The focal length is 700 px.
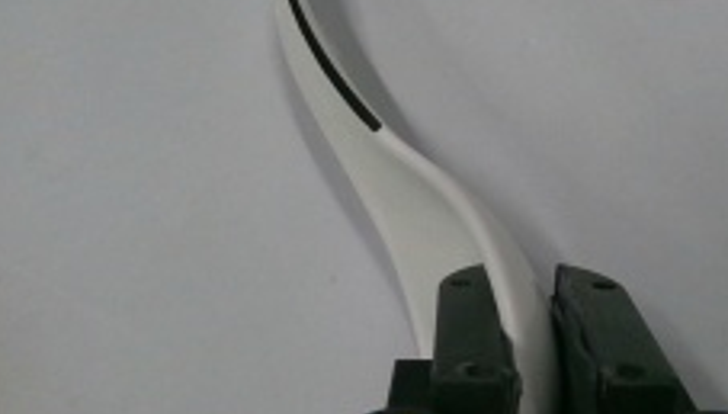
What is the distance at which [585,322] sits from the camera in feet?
0.264

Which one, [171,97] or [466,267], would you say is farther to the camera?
[171,97]

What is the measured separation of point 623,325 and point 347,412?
0.189ft

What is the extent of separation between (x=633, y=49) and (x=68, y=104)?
5.04 inches

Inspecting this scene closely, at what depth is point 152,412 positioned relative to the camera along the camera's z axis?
0.431ft

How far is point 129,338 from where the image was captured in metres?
0.140

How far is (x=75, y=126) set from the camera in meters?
0.171

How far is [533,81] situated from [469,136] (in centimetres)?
1.8

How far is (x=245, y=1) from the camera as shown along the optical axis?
0.175m

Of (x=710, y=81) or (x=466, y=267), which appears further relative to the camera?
(x=710, y=81)

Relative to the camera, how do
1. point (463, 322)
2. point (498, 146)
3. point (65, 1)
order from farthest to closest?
point (65, 1), point (498, 146), point (463, 322)

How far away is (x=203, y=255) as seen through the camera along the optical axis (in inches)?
5.68

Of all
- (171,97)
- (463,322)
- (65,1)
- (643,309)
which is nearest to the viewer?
(463,322)

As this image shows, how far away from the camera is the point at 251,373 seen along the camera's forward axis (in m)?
0.129

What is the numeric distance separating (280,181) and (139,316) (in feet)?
0.126

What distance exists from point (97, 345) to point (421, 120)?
78 millimetres

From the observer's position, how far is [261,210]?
14.6 cm

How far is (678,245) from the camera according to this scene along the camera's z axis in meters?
0.117

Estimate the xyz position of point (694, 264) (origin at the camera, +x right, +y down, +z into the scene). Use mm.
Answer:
(57, 10, 115)

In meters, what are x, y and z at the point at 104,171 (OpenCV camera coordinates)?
(-0.056, -0.007, 0.162)

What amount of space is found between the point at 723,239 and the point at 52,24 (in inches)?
6.54

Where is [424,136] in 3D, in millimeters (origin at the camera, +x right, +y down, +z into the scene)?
(13, -14, 142)

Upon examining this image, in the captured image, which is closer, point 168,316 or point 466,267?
point 466,267
